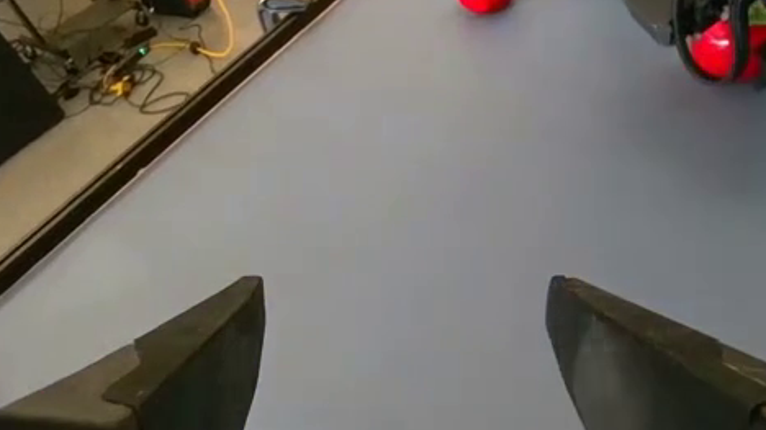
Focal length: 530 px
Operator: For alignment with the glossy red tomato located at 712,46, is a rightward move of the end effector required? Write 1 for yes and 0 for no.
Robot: 1
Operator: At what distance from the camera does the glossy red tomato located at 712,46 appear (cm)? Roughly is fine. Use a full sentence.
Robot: From where the picture was taken, the glossy red tomato located at 712,46 is about 38 centimeters away.
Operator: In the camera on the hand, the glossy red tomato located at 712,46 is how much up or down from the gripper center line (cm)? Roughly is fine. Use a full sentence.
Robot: In the tool frame, the up-or-down offset from the tool line to the glossy red tomato located at 712,46 is 4 centimeters up.
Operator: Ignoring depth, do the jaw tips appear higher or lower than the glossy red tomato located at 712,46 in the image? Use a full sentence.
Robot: In the image, the jaw tips appear lower than the glossy red tomato located at 712,46.
